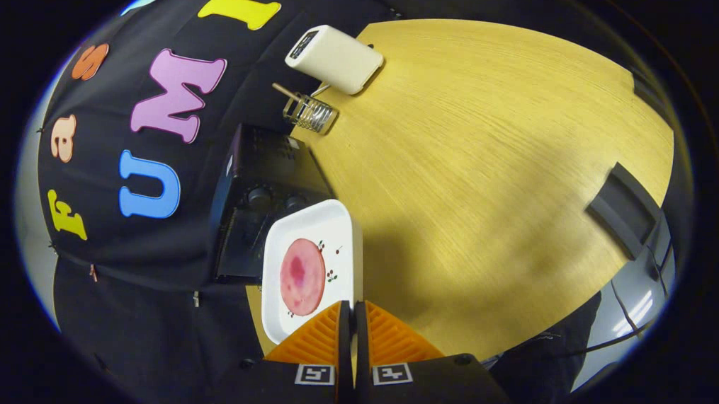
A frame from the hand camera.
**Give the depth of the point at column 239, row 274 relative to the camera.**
45.3 cm

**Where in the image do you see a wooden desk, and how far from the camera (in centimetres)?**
column 479, row 178, 25.2 cm

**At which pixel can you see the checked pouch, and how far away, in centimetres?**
No checked pouch in view

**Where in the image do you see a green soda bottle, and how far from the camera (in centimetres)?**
Not in this picture

